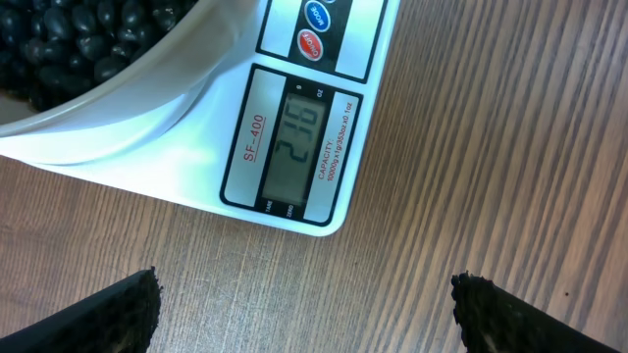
**Which one is closer to the lens, the scale located at (x=242, y=152) or the bowl located at (x=178, y=63), in this image?**
bowl

**To pick up the display located at (x=292, y=151), how wide is it across (mm)? Roughly is fine. Digits only.**
20

**In the real world, how long is the display located at (x=292, y=151) (mm)? Roughly is fine. Digits only.**
51

**camera to the display located at (x=292, y=151) distance pls
In mm, please. Roughly is fine. Digits only.**
154

